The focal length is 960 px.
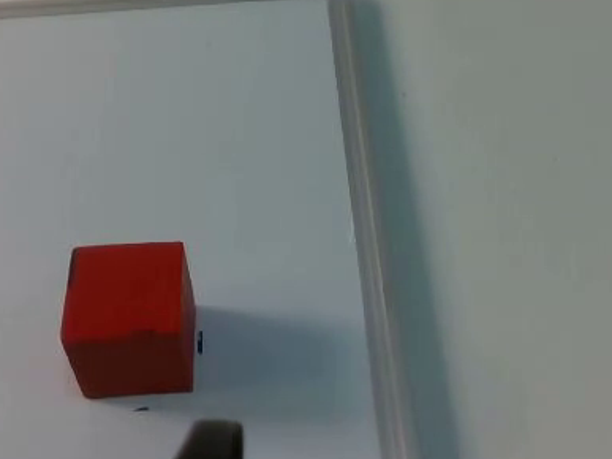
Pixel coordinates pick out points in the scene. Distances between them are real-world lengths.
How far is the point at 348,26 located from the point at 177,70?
0.110 metres

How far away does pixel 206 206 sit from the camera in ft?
1.664

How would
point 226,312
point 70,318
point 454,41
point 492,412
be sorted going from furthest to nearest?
point 454,41 > point 226,312 > point 492,412 > point 70,318

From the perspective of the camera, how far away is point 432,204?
0.510 m

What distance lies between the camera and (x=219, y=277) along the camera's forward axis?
1.560ft

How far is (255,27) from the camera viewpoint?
1.990 ft

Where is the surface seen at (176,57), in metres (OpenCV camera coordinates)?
(-0.080, -0.105, 0.590)

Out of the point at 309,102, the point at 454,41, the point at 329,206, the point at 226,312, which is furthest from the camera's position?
the point at 454,41

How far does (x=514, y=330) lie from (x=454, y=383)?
1.65 inches

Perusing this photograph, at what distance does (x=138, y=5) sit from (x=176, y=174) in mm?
162

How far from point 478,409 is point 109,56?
317 millimetres

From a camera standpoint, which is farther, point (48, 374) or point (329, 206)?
point (329, 206)

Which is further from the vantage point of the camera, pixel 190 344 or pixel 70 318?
pixel 190 344

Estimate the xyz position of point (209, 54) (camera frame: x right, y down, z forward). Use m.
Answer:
(-0.059, -0.108, 0.591)

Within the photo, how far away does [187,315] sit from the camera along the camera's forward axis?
1.383 ft

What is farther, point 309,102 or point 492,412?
point 309,102

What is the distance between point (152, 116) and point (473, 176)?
0.186 meters

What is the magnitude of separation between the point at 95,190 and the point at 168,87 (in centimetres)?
8.9

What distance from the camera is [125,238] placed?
1.623ft

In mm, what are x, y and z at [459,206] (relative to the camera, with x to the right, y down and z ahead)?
(80, -12, 508)

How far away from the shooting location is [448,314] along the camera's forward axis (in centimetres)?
46.3

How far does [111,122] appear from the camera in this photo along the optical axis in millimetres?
553

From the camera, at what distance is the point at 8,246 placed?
494mm
